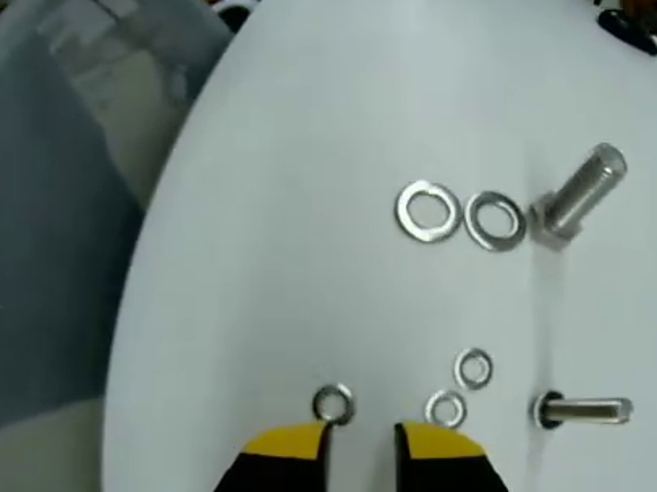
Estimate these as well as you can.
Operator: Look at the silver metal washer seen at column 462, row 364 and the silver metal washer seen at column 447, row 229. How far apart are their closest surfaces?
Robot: 2.2 inches
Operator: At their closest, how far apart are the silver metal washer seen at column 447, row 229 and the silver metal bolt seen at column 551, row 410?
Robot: 3.6 inches
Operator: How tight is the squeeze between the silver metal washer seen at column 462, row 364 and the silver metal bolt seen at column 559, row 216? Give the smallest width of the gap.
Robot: 2.6 inches
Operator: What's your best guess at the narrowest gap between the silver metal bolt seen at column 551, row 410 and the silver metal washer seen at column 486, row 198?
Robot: 3.0 inches
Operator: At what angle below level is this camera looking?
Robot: 65 degrees
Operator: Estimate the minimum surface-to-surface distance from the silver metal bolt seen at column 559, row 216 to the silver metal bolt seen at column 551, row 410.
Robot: 2.9 inches
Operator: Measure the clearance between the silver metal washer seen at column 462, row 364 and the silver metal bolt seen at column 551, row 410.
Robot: 1.0 inches
